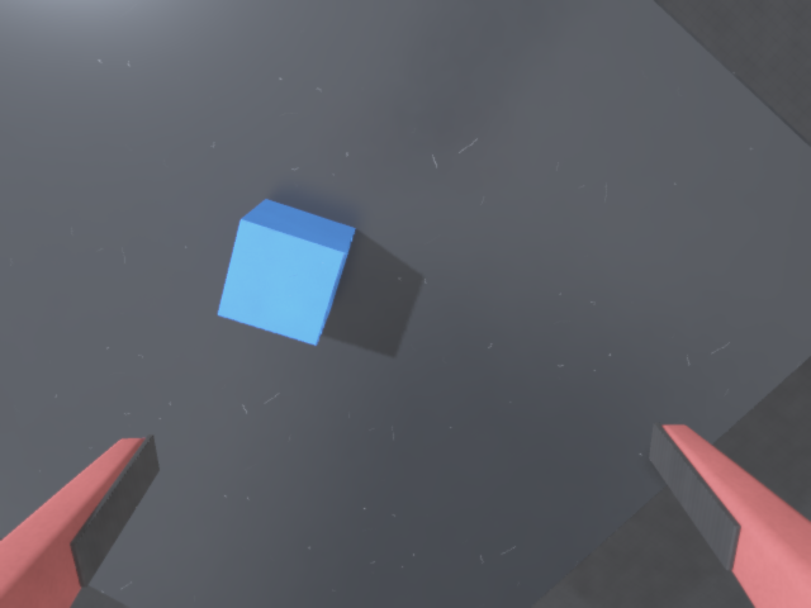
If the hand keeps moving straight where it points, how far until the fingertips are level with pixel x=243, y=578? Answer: 23.7 cm.
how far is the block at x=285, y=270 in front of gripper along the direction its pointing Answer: 17.7 cm.
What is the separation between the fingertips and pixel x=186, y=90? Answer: 26.5 cm.
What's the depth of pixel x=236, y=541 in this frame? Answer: 42.6 cm.
